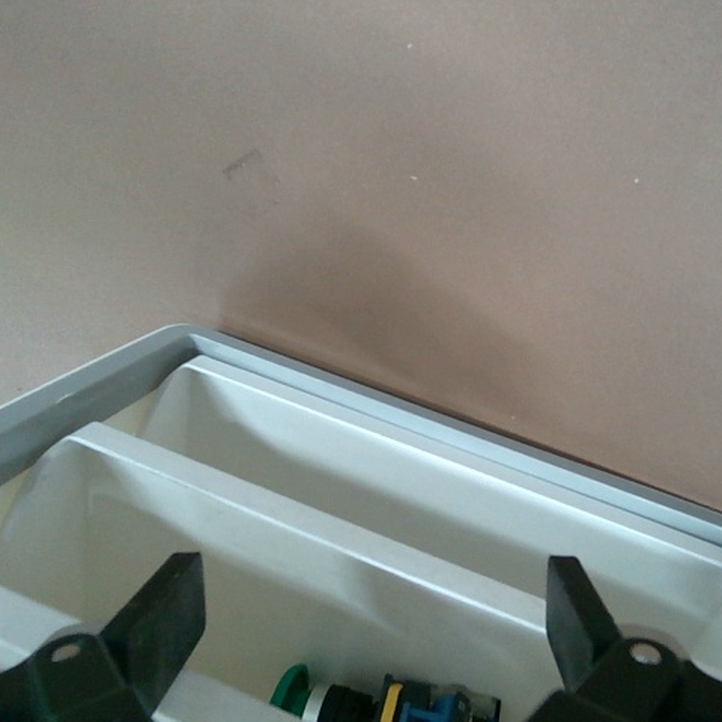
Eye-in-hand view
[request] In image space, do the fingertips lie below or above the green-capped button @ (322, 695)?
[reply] above
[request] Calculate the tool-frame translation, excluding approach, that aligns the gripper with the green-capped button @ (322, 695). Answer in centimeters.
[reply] left by 2.1, down by 5.4
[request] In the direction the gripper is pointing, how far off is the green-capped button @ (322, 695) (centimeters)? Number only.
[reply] 3.1
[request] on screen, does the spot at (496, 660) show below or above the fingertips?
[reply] below
